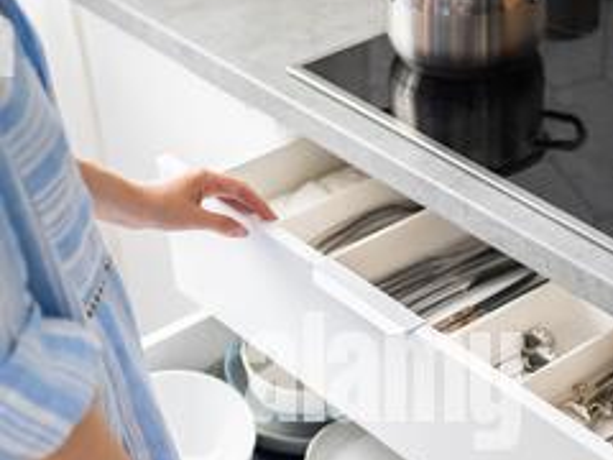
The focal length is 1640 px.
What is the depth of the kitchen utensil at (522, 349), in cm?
144.0
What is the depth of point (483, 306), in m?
1.51
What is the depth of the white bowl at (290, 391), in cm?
167.0
